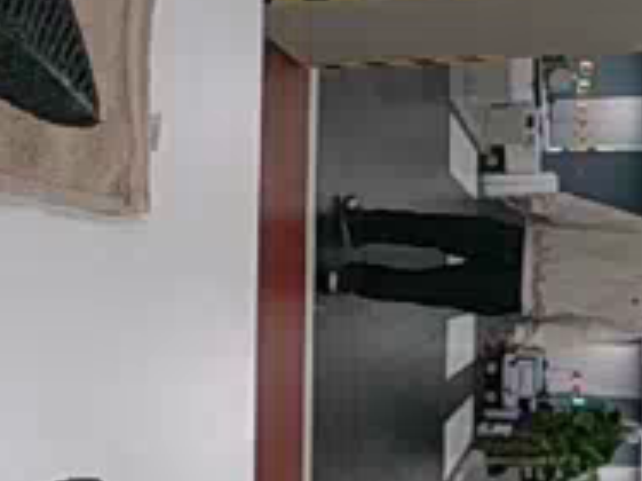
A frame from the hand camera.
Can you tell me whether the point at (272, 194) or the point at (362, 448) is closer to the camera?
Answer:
The point at (272, 194) is closer to the camera.
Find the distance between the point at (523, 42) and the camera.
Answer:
It's roughly 271 centimetres from the lens.
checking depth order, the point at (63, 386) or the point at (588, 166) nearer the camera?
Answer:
the point at (63, 386)
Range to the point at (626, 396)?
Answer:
Close to 816 centimetres.
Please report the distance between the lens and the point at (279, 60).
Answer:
Somewhere near 294 centimetres.
